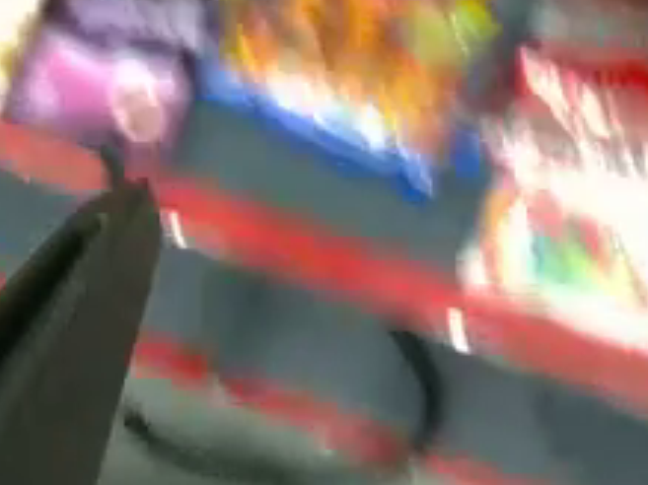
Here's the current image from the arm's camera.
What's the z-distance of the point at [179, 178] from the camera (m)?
Approximately 0.639 meters.
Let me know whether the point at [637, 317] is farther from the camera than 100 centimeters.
No
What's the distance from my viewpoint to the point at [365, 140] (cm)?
Roughly 61.3 centimeters from the viewpoint.
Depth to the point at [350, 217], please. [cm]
Close to 61.4 centimeters.
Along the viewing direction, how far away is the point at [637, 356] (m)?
Close to 0.597 meters.
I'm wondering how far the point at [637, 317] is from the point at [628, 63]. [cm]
Somewhere around 15.6 centimeters.
